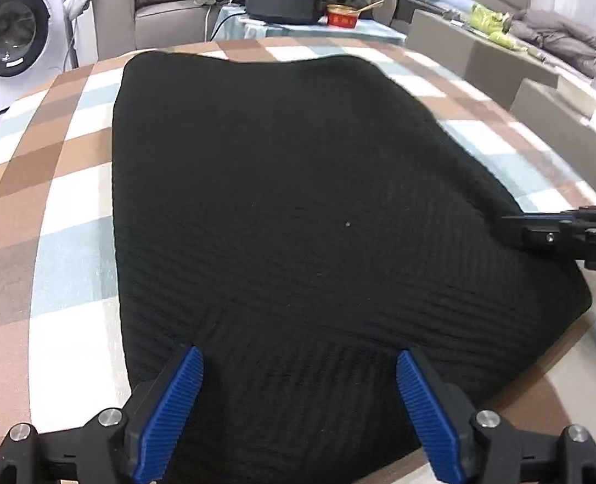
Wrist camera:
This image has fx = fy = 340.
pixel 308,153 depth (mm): 223
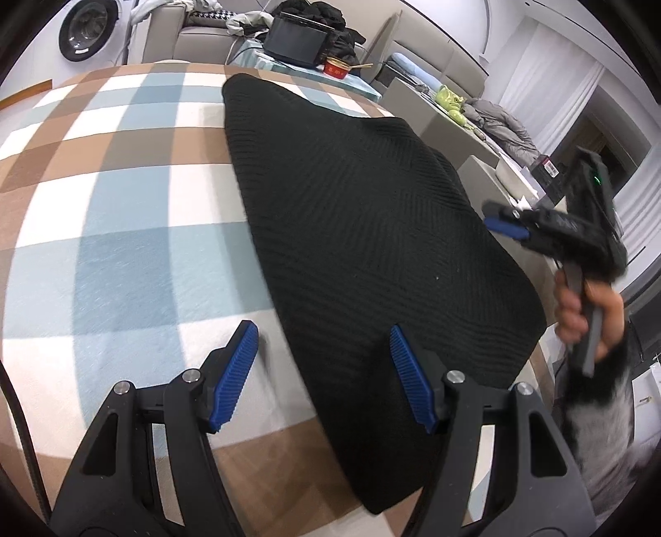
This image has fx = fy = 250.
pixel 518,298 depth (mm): 189
